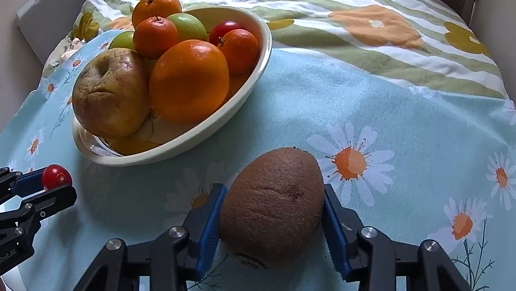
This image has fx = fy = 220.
The real width of the brown kiwi is roughly 4.7cm.
